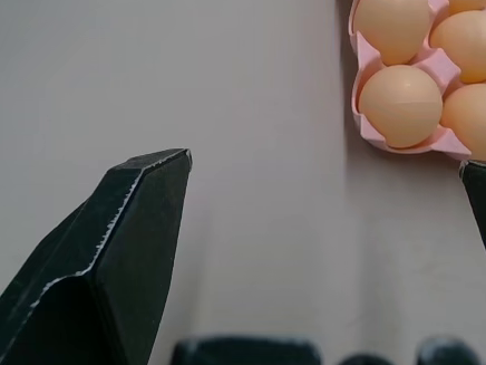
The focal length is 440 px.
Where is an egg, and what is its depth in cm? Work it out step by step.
Position in the image: (400, 97)
Opposite edges: (377, 72), (429, 135)
Span in the image = sqrt((429 - 377)**2 + (135 - 72)**2) = 82 px
True span ~ 3.7 cm
Distance from the camera = focal length * true span / span in the image = 440 * 3.7 / 82 = 19.9 cm
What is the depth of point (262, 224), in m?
0.183
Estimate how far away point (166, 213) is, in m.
0.086
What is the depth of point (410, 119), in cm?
19.6
